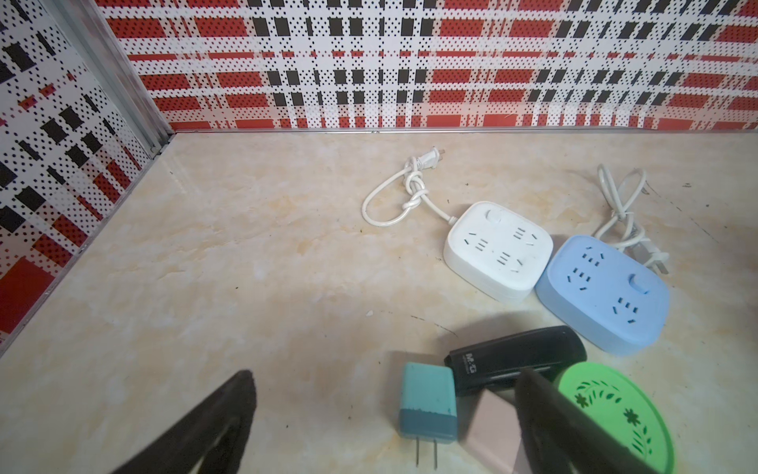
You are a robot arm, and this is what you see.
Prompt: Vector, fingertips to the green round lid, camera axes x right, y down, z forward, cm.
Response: 15.4, 5.9, 8.3

